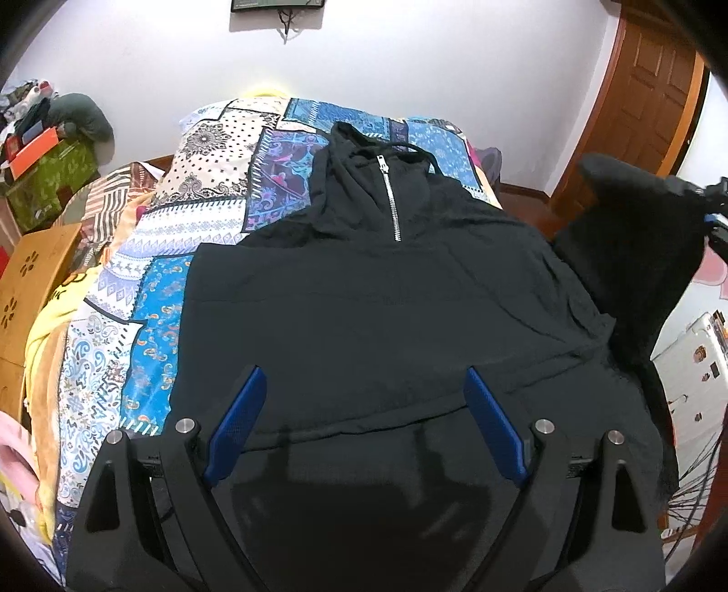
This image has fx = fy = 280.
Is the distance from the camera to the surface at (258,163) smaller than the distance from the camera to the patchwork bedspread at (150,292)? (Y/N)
N.
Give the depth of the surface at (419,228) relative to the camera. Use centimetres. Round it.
Approximately 31 centimetres.
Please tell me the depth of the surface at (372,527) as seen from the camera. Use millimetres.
Estimated at 135 millimetres.
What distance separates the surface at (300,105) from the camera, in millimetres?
It's about 561 millimetres away.
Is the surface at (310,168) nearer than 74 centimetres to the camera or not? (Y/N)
Y.
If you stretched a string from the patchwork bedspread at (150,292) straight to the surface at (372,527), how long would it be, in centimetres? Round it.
roughly 36 centimetres
